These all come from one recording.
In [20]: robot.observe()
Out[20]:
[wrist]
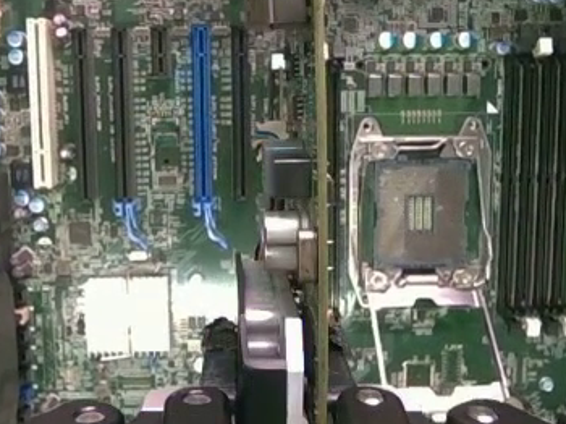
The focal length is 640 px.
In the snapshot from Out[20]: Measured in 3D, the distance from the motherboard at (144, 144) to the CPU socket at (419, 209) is 15.0 cm.
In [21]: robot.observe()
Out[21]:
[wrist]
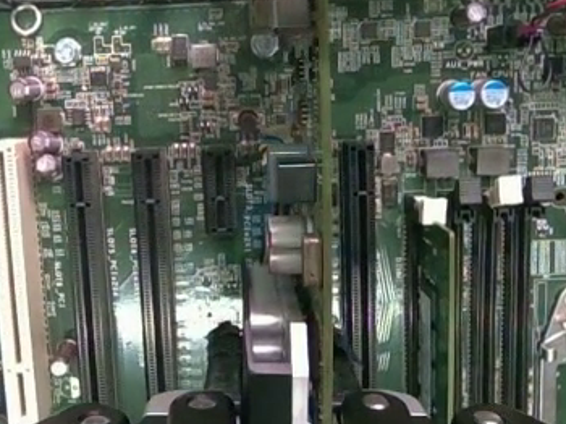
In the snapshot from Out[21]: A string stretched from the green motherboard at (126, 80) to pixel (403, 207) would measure 9.2 cm.
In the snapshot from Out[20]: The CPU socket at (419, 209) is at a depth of 34.8 cm.
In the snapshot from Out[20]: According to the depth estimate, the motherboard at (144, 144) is 33.0 cm from the camera.
